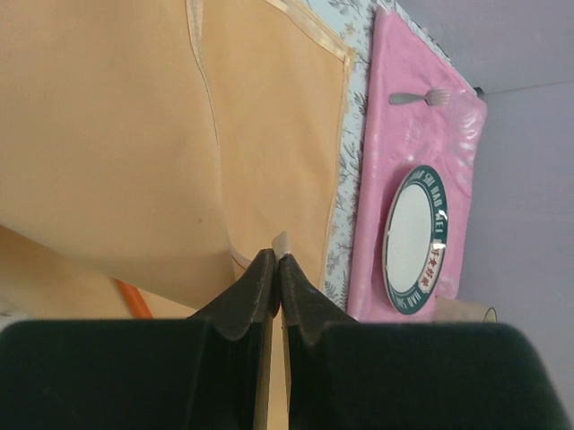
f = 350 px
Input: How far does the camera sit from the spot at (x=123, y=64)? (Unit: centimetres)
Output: I'd say 14.2 cm.
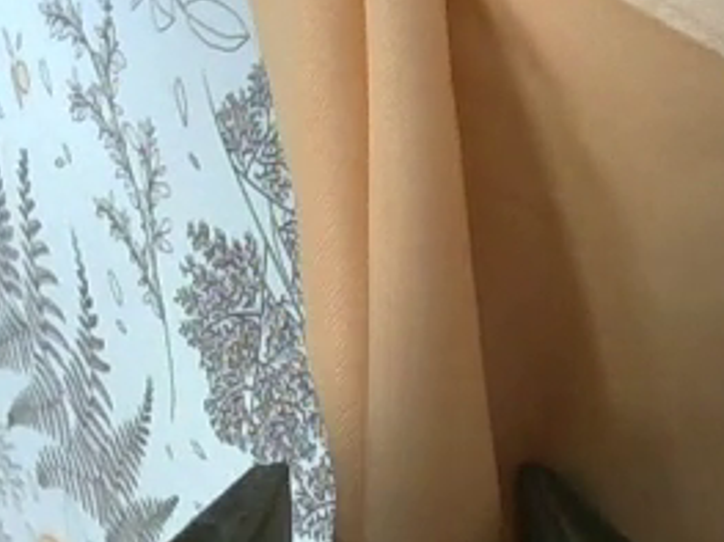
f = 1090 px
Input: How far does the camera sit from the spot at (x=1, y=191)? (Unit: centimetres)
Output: I'd say 29.7 cm.
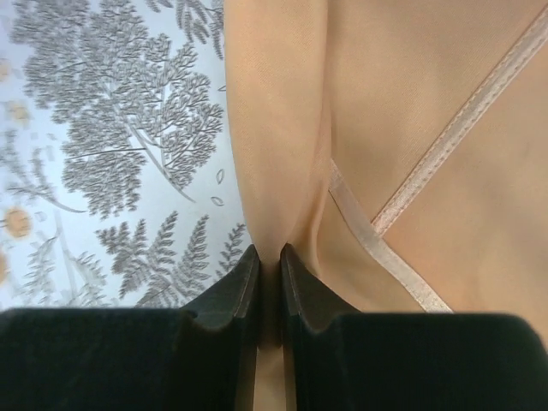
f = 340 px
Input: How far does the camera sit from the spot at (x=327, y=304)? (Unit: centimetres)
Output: I'd say 8.2 cm.
